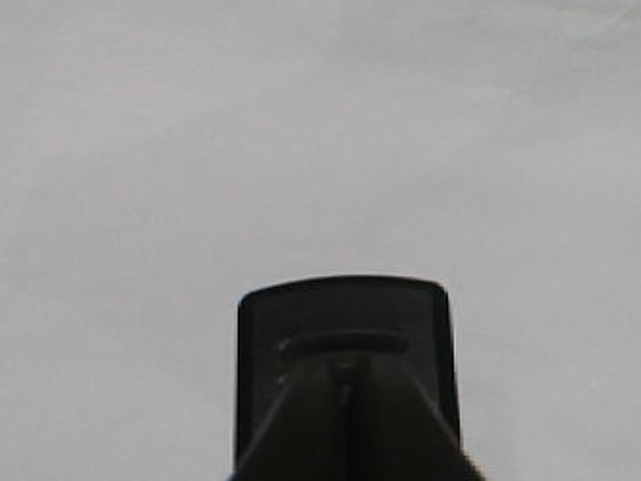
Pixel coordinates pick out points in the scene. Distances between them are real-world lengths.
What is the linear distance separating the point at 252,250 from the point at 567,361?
0.073 metres

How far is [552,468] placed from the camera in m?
0.188

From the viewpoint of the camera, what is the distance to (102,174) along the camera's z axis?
0.232 metres

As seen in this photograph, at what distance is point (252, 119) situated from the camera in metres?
0.234

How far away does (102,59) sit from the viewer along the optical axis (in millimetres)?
249

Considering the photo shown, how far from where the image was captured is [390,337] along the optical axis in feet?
0.454

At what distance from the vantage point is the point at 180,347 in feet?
0.688

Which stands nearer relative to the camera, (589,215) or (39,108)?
(589,215)

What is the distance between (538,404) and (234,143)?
0.094 metres

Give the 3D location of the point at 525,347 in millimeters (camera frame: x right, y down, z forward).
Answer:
(43, 22, 199)

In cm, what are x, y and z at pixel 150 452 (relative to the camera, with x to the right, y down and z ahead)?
(-3.5, 4.4, 20.0)

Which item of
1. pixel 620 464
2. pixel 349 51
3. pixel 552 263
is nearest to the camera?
pixel 620 464

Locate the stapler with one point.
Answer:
[345, 351]

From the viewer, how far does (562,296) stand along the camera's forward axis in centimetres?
20.3

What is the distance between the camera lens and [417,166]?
22.2 centimetres

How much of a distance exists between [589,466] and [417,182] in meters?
0.072

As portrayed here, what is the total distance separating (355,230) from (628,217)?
0.060m

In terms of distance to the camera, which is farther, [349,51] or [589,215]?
[349,51]
